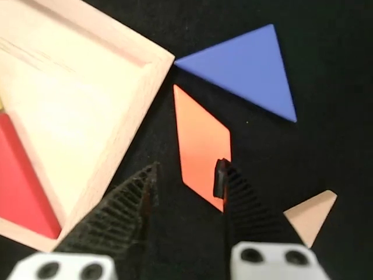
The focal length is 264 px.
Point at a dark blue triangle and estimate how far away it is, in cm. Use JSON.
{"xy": [245, 67], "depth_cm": 12.5}
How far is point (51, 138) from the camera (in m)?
0.13
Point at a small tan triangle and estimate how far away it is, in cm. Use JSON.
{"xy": [311, 215], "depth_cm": 14.5}
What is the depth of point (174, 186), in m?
0.15
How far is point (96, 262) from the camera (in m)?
0.07
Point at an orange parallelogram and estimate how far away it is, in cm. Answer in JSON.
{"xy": [201, 142], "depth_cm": 13.6}
